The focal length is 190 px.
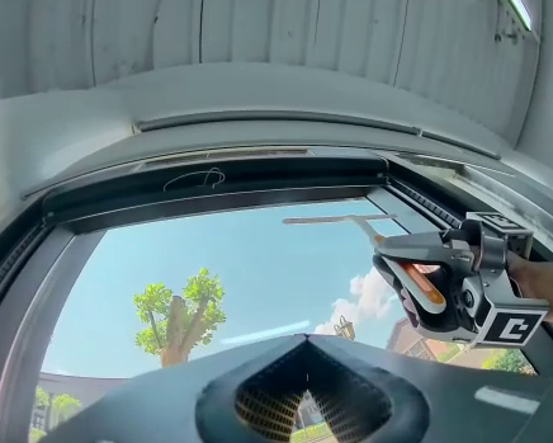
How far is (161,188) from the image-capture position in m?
0.328

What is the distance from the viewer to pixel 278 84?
0.958 metres

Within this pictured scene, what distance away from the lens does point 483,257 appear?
0.112 meters

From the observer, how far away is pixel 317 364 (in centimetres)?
7.8

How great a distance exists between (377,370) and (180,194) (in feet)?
1.181

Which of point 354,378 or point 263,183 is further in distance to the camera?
point 263,183

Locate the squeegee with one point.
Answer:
(357, 220)

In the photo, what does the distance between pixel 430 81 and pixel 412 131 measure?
68.3 centimetres

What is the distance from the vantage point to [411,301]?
0.154 metres

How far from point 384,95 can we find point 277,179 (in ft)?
4.269

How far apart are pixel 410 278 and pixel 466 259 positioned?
0.199 feet

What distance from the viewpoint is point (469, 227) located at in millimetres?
144

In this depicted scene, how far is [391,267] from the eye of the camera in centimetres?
18.1

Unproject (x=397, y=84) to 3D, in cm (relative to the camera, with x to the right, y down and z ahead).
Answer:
(89.8, -111.4, 116.6)

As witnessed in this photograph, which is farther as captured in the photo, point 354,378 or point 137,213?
point 137,213

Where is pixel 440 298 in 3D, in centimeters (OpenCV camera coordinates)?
(15.5, 7.2, 13.3)

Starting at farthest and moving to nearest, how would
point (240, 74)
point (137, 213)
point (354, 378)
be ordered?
point (240, 74)
point (137, 213)
point (354, 378)

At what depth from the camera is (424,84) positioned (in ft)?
3.845
